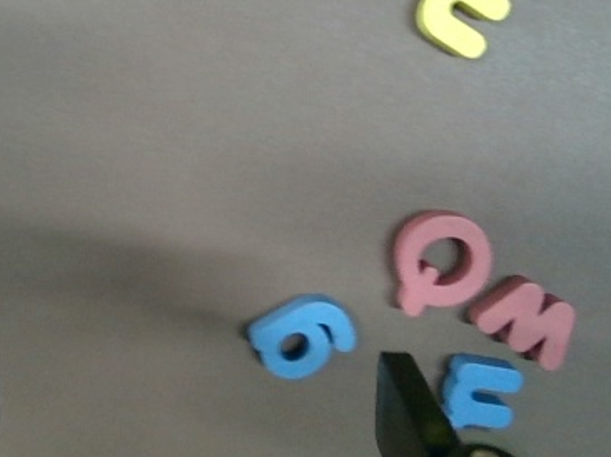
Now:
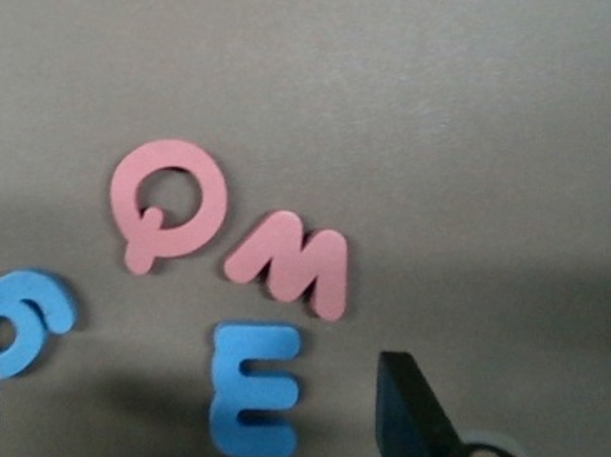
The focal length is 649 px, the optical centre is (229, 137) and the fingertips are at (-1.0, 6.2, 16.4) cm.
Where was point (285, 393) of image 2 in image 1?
[503, 417]
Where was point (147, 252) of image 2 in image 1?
[420, 300]
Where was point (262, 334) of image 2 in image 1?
[495, 373]
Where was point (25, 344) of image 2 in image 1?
[315, 356]
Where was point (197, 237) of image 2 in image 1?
[461, 294]
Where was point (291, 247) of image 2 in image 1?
[531, 311]
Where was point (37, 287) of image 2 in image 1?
[331, 315]
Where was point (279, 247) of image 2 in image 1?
[522, 310]
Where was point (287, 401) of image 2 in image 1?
[503, 422]
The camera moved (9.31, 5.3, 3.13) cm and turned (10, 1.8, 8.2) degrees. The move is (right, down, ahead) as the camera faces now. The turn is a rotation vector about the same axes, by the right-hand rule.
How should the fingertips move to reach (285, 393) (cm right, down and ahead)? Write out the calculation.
In image 1: (503, 417)
Lens distortion: small
Without the rotation = (503, 417) rotated by (-10, -1.8, -8.2) degrees = (551, 512)
Disparity in x = 551 − 285 = 266 px
Pixels from centre = 551 − 229 = 322 px
Depth = (focal length × move right − pixels from centre × move ahead) ÷ disparity = (649 × 9.31 − 322 × 3.13) ÷ 266 = (6042.19 − 1007.86) ÷ 266 = 5034.33 ÷ 266 = 18.9 cm
Right of the camera = (x − centre x) × depth ÷ focal length = (285 − 229) × 18.9 ÷ 649 = 1.6 cm
Down from the camera = (y − centre y) × depth ÷ focal length = (393 − 137) × 18.9 ÷ 649 = 7.5 cm
From the fingertips = (right, down, depth) − fingertips = (1.6, 7.5, 18.9) − (-1.0, 6.2, 16.4) = (2.6, 1.3, 2.5) cm
Between the fingers? no
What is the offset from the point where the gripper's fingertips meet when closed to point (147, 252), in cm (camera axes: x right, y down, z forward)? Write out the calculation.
In image 1: (420, 300)
Lens distortion: small
Without the rotation = (420, 300) rotated by (-10, -1.8, -8.2) degrees = (439, 395)
Disparity in x = 439 − 147 = 292 px
Pixels from centre = 439 − 229 = 210 px
Depth = (focal length × move right − pixels from centre × move ahead) ÷ disparity = (649 × 9.31 − 210 × 3.13) ÷ 292 = (6042.19 − 657.3) ÷ 292 = 5384.89 ÷ 292 = 18.4 cm
Right of the camera = (x − centre x) × depth ÷ focal length = (147 − 229) × 18.4 ÷ 649 = -2.3 cm
Down from the camera = (y − centre y) × depth ÷ focal length = (252 − 137) × 18.4 ÷ 649 = 3.3 cm
From the fingertips = (right, down, depth) − fingertips = (-2.3, 3.3, 18.4) − (-1.0, 6.2, 16.4) = (-1.3, -2.9, 2.0) cm
Between the fingers? no
